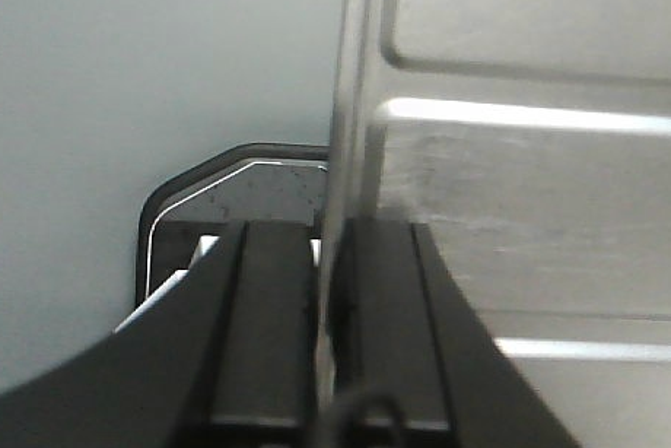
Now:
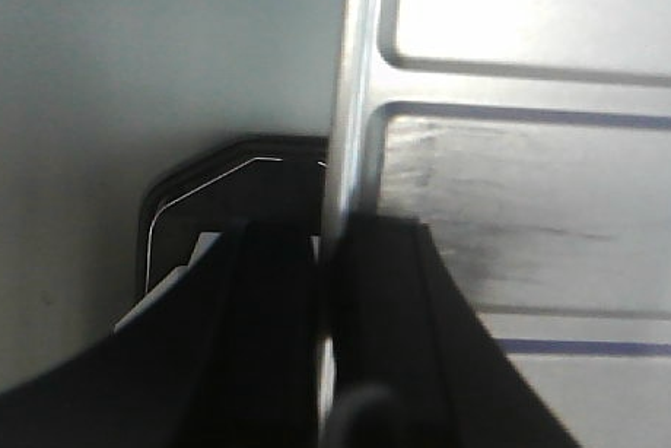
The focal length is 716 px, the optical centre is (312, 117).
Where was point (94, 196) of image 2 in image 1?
[94, 200]
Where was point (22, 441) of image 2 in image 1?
on the gripper
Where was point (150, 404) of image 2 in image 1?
on the gripper
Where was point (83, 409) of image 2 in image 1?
on the gripper
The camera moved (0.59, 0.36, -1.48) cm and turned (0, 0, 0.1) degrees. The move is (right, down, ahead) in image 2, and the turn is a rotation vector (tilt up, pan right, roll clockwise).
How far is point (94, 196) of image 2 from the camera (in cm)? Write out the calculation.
Same point in image 1: (94, 200)
Lens distortion: small
Without the rotation = (94, 200) rotated by (0, 0, -0.1) degrees = (94, 200)
Parallax in y = 200 − 196 = 4 px, too small to triangulate
Estimated depth ≈ 94.0 cm
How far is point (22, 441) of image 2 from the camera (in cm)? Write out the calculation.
Same point in image 1: it moves with the camera, so can't triangulate
Estimated depth ≈ 5.5 cm
